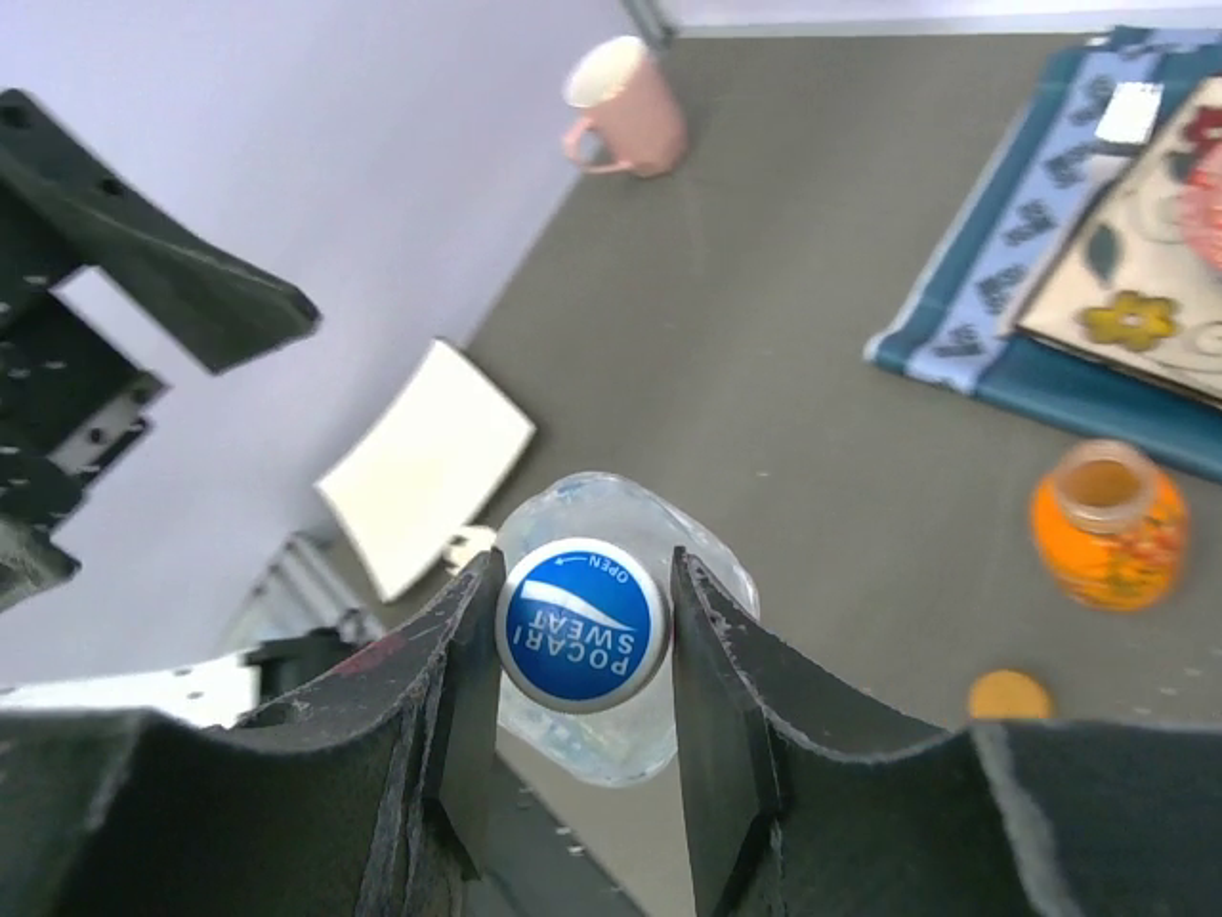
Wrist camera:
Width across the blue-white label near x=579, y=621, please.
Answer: 0.025 m
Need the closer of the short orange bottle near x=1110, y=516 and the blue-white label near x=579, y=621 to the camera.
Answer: The blue-white label
